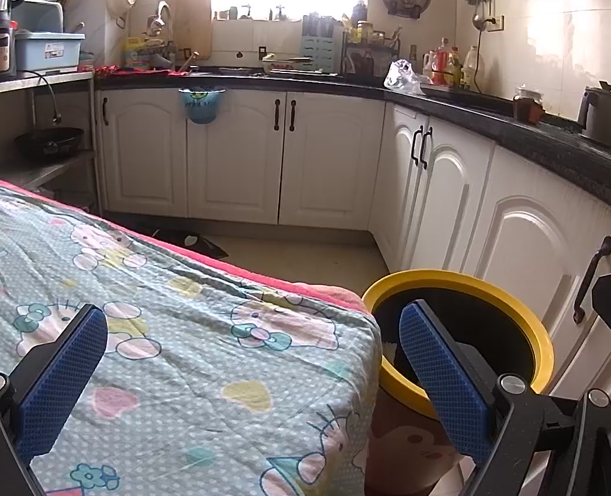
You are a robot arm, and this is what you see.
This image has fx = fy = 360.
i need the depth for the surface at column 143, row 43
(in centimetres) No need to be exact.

152

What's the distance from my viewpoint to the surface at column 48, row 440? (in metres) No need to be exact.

0.06

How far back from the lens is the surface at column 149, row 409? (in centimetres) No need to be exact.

21

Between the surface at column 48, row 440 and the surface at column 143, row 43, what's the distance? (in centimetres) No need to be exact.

198

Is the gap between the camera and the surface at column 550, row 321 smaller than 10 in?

no

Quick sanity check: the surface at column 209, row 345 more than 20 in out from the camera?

no

